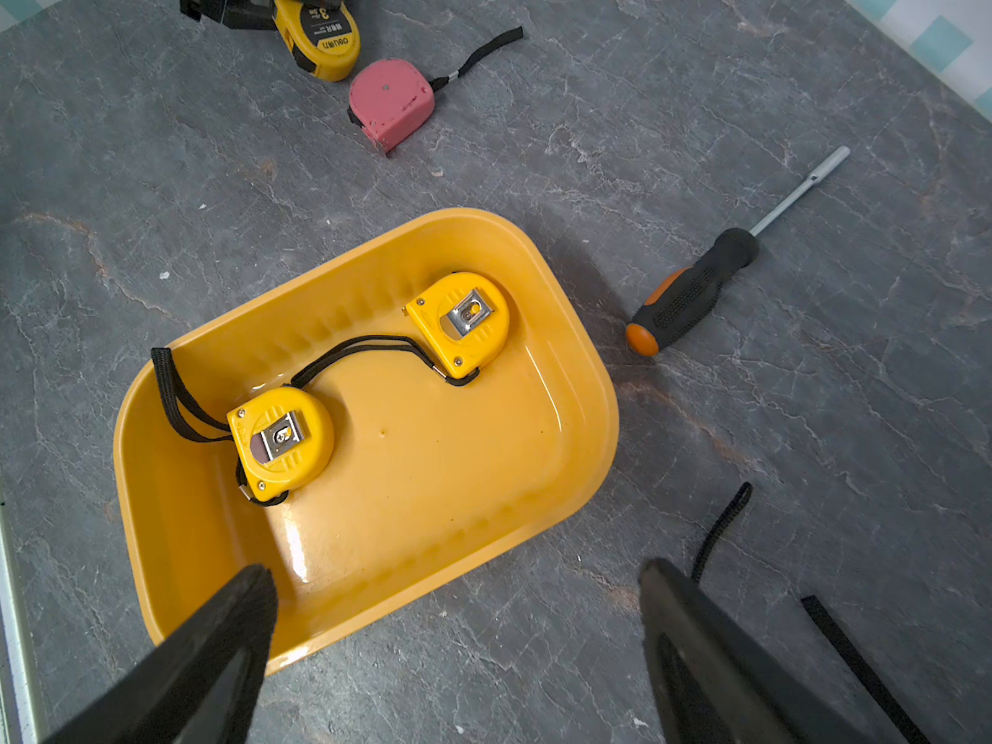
Does the extended centerline of the gripper come within 5 cm of the screwdriver? (Y/N)
N
In the approach direction, what's the distance between the fingertips and the screwdriver, in cm? No need to be exact. Reply in plain English.
That'd be 17 cm.
From the fingertips, how far forward (along the gripper axis) is the shallow yellow-orange plastic storage box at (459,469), in cm? No need to be exact. Reply in plain English.
It's 14 cm.
